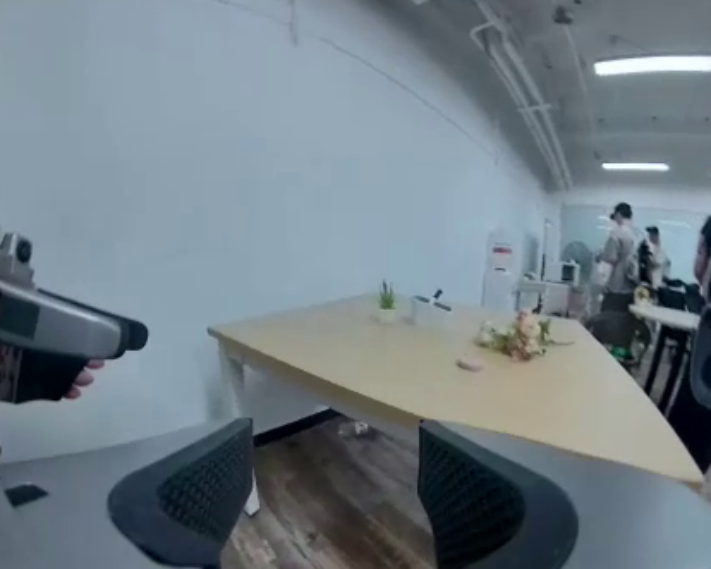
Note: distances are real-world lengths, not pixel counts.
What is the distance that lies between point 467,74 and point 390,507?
3688 millimetres

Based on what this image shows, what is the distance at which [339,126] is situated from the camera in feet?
4.15

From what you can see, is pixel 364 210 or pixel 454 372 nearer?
pixel 454 372

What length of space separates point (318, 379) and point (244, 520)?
2.760 ft

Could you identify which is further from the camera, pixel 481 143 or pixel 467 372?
pixel 481 143

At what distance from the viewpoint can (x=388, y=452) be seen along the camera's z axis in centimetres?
118.2

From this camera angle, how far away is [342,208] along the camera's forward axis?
1330 millimetres

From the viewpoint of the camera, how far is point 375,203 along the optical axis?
58.57 inches

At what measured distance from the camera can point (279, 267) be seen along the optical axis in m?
1.11

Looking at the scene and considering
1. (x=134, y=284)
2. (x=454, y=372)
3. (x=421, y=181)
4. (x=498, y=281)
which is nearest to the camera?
(x=454, y=372)

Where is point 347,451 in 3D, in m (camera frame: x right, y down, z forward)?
(-0.026, 0.844, 1.175)

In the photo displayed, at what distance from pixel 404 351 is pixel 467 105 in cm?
285.3

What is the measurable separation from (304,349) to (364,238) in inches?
39.31

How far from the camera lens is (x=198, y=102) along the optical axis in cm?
79.0

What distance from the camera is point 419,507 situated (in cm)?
84.8

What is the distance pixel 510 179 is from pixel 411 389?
3.87 metres

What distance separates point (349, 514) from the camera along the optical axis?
80.4 centimetres

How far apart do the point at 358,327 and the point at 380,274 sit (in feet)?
2.79

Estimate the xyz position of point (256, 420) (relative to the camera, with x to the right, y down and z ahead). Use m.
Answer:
(-0.468, 0.658, 1.104)

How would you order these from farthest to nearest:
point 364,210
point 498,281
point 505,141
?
point 505,141, point 498,281, point 364,210

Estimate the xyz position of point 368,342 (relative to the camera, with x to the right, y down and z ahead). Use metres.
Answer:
(0.033, 0.143, 0.629)

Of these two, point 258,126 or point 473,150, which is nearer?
point 258,126

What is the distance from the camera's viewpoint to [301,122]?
111.4cm
